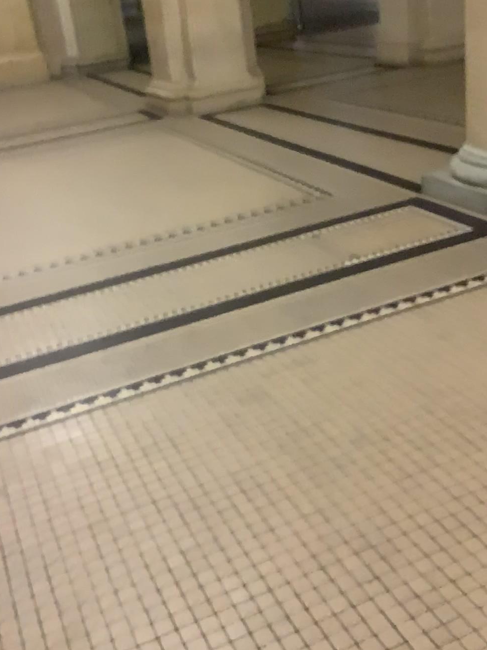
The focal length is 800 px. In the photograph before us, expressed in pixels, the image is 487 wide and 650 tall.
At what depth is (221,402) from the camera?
2.59 meters

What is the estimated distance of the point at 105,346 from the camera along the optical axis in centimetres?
307

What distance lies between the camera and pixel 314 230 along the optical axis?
3948 mm

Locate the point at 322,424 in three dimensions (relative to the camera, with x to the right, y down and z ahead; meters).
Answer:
(0.23, 0.29, 2.40)

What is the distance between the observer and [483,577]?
178 cm

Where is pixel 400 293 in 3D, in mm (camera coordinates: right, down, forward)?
(615, -123, 3153)

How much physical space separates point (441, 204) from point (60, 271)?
192 centimetres

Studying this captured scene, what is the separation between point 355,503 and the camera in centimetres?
206

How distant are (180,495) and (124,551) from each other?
24 centimetres

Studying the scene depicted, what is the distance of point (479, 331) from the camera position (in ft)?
9.18

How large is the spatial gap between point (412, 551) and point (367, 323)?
3.94 feet

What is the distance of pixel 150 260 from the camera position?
3.88 meters

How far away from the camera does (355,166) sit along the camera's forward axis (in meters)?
4.87

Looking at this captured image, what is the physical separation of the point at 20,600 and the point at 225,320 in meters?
1.49

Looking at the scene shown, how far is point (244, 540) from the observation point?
6.49 ft

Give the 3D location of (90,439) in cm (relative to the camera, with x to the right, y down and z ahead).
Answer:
(-47, 35, 248)
